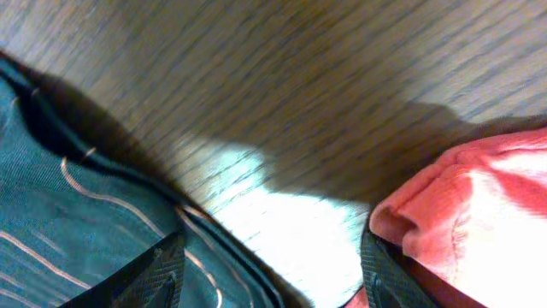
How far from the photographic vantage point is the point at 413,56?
2.71 inches

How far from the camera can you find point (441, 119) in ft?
0.246

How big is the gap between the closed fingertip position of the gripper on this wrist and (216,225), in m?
0.022

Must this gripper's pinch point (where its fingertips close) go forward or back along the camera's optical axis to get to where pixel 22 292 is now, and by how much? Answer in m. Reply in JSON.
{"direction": "forward", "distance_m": 0.038}

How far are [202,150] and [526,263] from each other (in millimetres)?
105

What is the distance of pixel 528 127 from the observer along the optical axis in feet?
0.240

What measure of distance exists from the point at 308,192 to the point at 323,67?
0.129ft

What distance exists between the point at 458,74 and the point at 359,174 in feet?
0.120

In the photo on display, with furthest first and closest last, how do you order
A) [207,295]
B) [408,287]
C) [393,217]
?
1. [207,295]
2. [393,217]
3. [408,287]

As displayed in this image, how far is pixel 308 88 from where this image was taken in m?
0.075

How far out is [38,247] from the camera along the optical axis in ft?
0.380

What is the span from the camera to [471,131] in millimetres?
75

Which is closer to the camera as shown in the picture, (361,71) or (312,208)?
(361,71)

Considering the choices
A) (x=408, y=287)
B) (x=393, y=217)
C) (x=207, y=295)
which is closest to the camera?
(x=408, y=287)

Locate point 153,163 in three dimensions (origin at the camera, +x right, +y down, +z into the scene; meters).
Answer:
(-0.039, 0.004, 0.091)

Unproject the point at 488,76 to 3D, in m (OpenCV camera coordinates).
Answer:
(0.055, -0.019, 0.069)

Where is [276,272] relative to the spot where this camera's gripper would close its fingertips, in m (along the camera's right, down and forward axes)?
(0.002, 0.012, 0.013)

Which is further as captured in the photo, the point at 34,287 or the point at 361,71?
the point at 34,287

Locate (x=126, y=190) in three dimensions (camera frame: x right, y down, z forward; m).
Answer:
(-0.050, 0.013, 0.094)

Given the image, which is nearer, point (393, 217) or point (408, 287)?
point (408, 287)

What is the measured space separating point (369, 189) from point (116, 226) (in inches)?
3.60

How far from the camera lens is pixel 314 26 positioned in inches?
2.69

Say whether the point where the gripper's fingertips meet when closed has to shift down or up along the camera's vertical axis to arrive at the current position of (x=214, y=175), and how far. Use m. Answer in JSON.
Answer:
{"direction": "up", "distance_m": 0.027}

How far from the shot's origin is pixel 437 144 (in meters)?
0.078

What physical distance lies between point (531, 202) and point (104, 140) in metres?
0.126

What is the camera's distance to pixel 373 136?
0.079 metres

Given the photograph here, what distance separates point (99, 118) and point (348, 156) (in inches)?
3.05
